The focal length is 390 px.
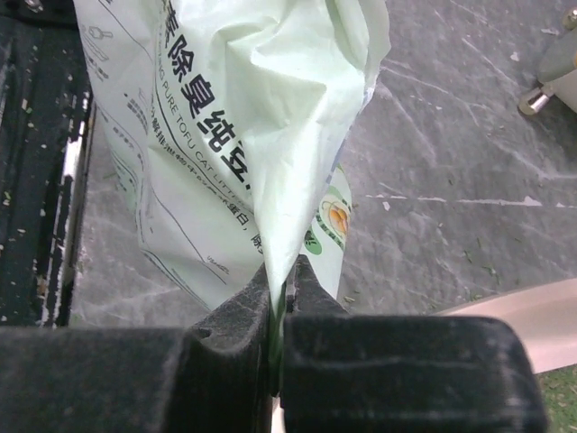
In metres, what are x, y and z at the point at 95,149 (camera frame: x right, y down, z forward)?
(-0.157, -0.055, 0.323)

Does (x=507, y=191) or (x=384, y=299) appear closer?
(x=384, y=299)

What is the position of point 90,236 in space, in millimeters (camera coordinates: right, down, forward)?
(-151, 15, 304)

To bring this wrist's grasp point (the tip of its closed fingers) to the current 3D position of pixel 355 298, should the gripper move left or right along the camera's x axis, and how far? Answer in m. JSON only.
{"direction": "right", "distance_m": 0.056}

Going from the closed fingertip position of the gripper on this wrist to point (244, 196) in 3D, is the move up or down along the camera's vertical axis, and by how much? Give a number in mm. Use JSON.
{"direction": "up", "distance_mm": 25}

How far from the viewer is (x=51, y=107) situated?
0.321 m

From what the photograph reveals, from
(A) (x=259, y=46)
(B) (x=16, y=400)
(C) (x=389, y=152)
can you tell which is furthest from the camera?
(C) (x=389, y=152)

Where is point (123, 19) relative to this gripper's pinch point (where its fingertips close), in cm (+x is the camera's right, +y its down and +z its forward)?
(-7.3, -10.4, 2.3)

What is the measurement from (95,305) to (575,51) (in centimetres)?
45.2

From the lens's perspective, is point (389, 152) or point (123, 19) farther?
point (389, 152)

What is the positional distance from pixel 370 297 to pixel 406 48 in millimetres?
267

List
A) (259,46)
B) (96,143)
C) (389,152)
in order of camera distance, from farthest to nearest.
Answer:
(389,152) → (96,143) → (259,46)

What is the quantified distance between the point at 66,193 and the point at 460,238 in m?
0.343

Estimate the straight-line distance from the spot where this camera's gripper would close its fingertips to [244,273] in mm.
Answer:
22

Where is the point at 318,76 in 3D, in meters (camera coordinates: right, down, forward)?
(0.009, -0.041, 0.115)

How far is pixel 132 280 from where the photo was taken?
0.989ft

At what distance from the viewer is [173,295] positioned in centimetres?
30.4

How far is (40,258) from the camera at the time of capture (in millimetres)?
293

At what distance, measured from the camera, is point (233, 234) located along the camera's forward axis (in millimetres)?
153

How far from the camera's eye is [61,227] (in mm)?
301

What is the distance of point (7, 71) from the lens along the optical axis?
0.319 meters

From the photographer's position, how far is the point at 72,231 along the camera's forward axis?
0.302 metres

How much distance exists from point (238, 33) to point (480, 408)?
119 mm

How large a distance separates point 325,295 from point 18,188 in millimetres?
296

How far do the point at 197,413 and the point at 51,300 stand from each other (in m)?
0.297

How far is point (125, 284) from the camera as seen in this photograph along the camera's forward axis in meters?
0.300

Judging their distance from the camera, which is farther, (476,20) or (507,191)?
(476,20)
